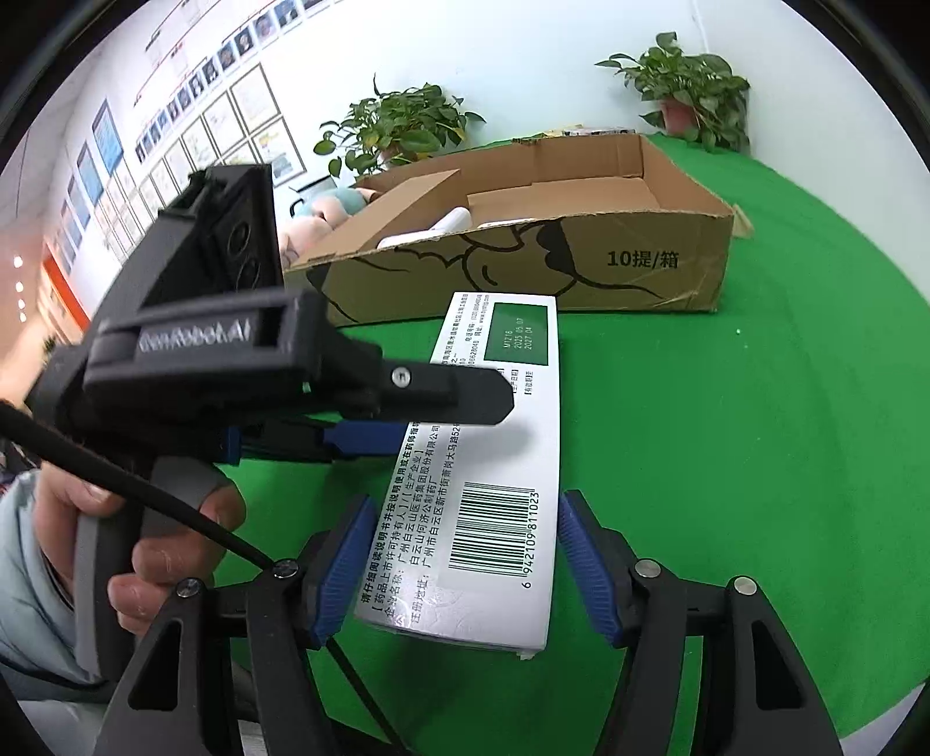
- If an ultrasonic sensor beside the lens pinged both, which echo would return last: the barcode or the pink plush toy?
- The pink plush toy
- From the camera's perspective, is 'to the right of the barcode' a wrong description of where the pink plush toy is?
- Yes
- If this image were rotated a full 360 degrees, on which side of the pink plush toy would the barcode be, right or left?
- Right
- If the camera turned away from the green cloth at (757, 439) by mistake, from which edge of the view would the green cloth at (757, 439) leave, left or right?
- Right
